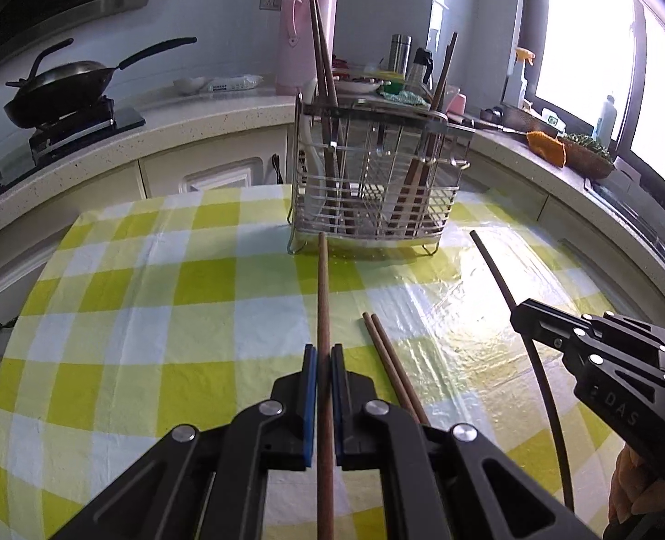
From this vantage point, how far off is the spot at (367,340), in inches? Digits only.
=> 8.3
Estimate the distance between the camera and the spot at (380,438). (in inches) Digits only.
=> 2.6
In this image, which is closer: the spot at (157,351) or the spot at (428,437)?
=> spot at (428,437)
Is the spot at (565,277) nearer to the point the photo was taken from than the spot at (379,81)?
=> Yes.
